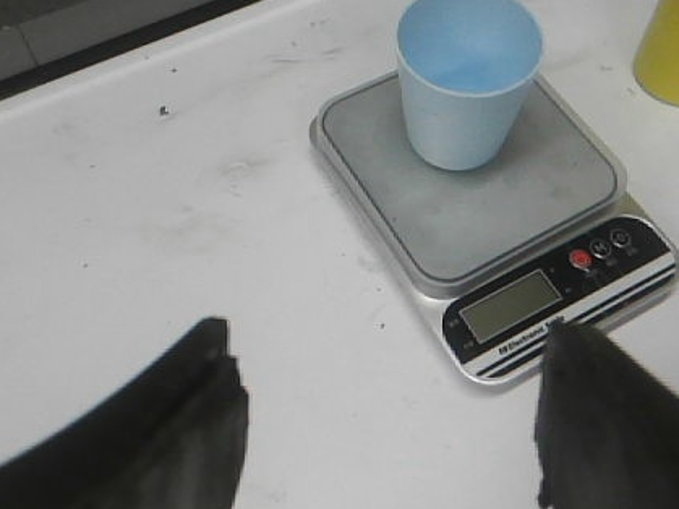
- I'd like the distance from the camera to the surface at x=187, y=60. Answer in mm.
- 545 mm
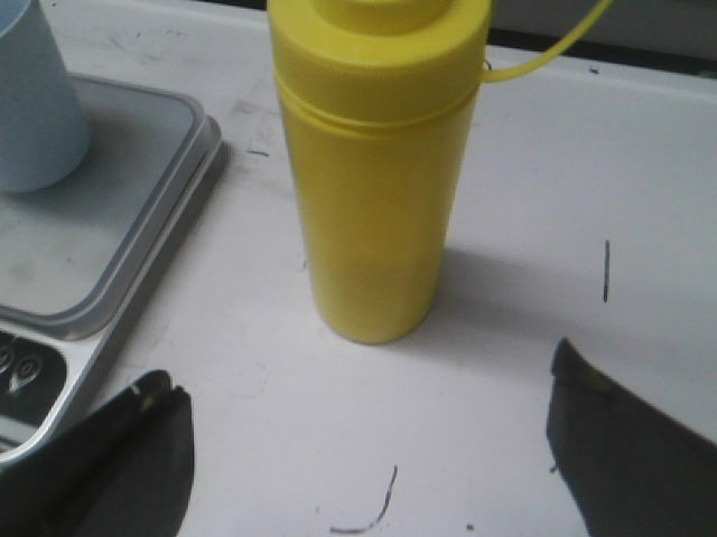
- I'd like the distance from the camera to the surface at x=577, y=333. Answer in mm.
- 273 mm
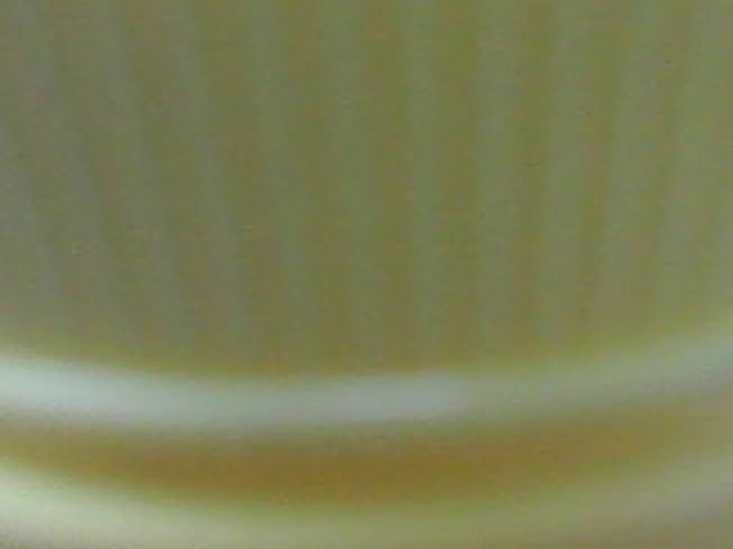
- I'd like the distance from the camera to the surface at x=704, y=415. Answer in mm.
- 85 mm
